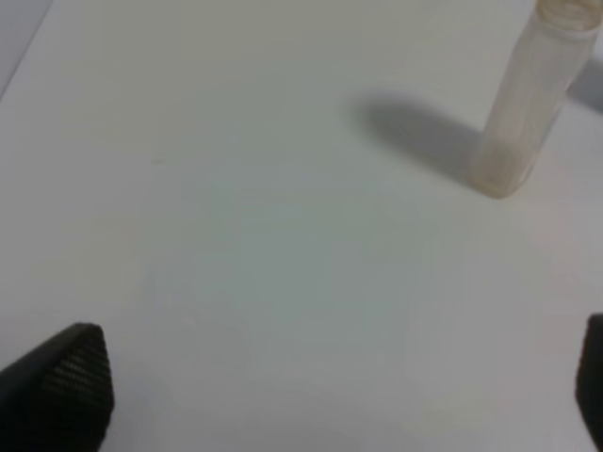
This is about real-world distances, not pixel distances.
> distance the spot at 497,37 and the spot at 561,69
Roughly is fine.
213 mm
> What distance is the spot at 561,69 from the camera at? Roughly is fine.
333 mm
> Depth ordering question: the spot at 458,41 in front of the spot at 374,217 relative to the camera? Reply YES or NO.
NO
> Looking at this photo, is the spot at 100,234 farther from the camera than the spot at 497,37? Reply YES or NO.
NO
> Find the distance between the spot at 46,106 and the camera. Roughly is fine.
450 mm
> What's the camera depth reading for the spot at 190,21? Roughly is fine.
532 mm
